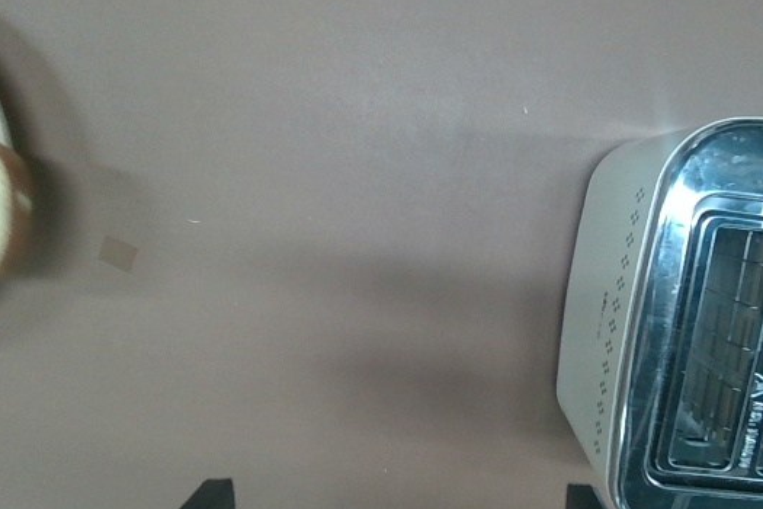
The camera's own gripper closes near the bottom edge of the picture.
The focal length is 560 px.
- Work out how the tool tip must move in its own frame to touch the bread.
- 32.0 cm to the left, 11.8 cm up, 27.5 cm forward
